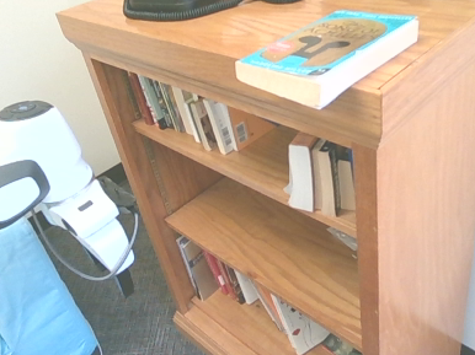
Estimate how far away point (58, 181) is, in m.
0.649
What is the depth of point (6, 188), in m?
0.586
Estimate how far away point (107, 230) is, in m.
0.672
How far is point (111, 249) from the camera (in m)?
0.672
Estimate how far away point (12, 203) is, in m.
0.597
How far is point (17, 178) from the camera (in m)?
0.591
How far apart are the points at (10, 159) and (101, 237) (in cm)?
16.0
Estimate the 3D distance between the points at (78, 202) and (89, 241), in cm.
5.8
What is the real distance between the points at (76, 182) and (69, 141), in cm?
6.1
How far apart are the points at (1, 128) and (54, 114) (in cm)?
6.4
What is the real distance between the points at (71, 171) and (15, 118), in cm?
10.2
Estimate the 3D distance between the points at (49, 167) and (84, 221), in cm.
8.7
